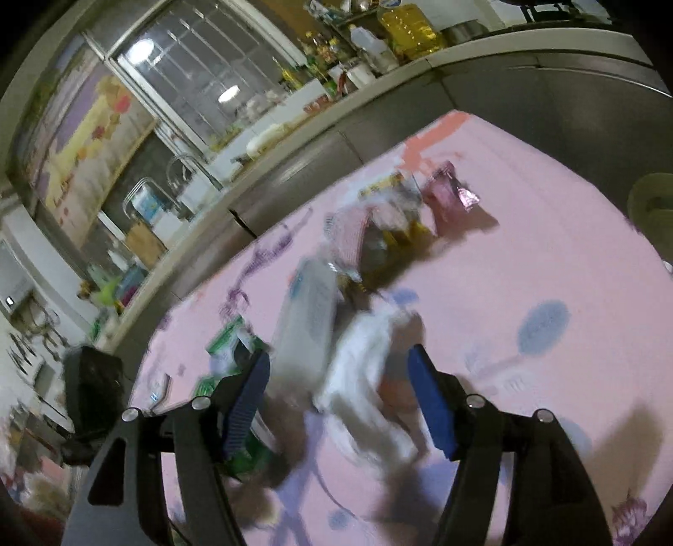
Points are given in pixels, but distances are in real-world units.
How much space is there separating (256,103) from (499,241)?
1222mm

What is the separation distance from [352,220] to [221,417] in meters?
0.166

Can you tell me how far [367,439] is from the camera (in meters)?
0.139

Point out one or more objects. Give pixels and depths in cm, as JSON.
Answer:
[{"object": "pink wrapper", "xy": [446, 197], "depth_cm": 19.0}, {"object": "sink", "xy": [181, 176], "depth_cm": 106.5}, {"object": "blurred bag", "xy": [306, 327], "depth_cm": 19.6}]

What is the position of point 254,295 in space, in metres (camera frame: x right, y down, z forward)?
(-0.128, 0.015, 0.373)

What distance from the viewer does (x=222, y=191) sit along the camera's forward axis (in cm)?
71.1

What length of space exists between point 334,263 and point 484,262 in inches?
4.72

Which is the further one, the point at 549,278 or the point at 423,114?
the point at 423,114

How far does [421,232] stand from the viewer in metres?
0.219

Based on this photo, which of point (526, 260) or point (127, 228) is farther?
point (127, 228)

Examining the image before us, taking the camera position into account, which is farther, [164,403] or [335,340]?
[164,403]

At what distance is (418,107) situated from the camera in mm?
611

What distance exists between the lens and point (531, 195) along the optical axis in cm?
16.4

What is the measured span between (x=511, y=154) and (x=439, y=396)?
0.263 m

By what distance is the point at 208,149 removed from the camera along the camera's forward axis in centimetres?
104.7

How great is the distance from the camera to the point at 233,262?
0.589 meters

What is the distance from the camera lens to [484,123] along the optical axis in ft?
0.880

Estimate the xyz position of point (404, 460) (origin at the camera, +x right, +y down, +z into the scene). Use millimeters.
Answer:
(38, 102, 122)
